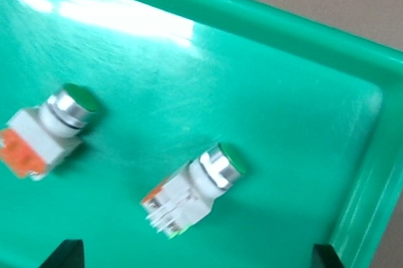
(1) Tell me the distance from the camera to the green tray at (319, 106). (in centimeters) Number only.
Solution: 25.6
(2) For alignment with the green tray at (319, 106), is a left correction of the hand required? Reply YES or NO.
Solution: NO
(3) Is the orange-red block at (44, 134) less than 7 cm away from the gripper tips or not? Reply YES or NO.
Solution: NO
